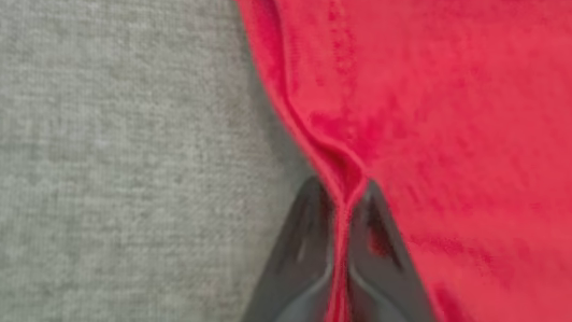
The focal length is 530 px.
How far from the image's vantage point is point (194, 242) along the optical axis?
85 mm

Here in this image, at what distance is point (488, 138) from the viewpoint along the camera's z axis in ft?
0.328

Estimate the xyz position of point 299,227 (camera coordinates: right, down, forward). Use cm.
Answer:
(0.2, 1.1, 8.5)

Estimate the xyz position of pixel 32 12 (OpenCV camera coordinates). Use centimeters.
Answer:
(-4.3, -2.6, 9.3)

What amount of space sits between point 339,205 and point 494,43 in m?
0.051

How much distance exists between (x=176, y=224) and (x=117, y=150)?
1.6cm

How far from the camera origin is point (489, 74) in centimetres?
10.4

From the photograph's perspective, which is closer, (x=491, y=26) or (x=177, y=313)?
(x=177, y=313)

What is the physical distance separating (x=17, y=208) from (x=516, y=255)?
0.278 feet

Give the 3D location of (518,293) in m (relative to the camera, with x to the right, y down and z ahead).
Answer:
(0.042, 0.024, 0.092)

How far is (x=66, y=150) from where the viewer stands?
8.7 centimetres

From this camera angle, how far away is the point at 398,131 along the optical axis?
9.7cm

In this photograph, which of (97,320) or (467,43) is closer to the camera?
(97,320)

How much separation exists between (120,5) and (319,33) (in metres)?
0.036

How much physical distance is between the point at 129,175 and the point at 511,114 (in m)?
0.073

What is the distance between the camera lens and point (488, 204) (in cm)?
9.6

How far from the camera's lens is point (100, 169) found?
0.087 metres

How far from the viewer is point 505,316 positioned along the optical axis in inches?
3.56

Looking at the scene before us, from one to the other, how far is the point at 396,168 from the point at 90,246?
5.3 cm

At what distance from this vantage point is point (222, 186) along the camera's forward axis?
89 mm
